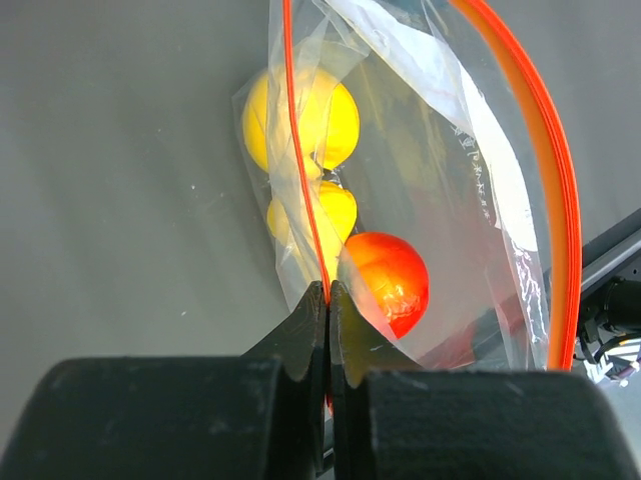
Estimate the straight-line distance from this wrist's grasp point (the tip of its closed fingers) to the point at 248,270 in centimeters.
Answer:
16.8

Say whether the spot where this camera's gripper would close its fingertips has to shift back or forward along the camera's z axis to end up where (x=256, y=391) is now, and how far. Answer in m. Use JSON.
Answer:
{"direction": "back", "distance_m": 0.116}

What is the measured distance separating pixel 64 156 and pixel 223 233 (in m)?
0.115

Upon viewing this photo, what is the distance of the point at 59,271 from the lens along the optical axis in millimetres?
255

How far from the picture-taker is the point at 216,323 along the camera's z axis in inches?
11.73

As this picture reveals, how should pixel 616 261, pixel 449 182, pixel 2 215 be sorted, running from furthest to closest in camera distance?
1. pixel 616 261
2. pixel 449 182
3. pixel 2 215

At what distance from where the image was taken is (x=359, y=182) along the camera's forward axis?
340 mm

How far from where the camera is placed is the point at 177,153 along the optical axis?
28.1cm

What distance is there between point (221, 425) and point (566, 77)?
533mm

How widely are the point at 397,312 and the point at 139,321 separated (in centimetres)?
18.1

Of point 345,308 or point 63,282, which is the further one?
point 63,282

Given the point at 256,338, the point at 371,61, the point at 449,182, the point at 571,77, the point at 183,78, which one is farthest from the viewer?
the point at 571,77

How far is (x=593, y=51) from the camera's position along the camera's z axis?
0.454m

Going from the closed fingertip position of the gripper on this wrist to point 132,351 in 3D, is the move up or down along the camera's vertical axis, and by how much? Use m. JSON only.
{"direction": "down", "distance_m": 0.060}

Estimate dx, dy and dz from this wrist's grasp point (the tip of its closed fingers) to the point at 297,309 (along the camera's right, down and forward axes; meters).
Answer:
(-0.009, 0.001, -0.034)

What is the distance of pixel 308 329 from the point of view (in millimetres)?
99

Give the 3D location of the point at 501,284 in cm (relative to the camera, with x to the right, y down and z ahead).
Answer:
(18.7, 4.7, 41.5)

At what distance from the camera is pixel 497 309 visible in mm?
416

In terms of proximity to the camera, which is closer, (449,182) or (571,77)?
(449,182)

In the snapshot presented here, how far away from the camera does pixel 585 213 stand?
466 millimetres

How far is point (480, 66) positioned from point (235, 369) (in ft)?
1.414

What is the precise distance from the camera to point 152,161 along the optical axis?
274 millimetres

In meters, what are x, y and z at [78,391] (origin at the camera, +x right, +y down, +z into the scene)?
(-0.021, 0.013, 0.033)

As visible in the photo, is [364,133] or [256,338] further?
[364,133]

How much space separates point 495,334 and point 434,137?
220 mm

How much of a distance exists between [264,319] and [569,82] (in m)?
0.426

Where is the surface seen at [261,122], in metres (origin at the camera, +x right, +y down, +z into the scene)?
(-0.041, -0.075, 0.249)
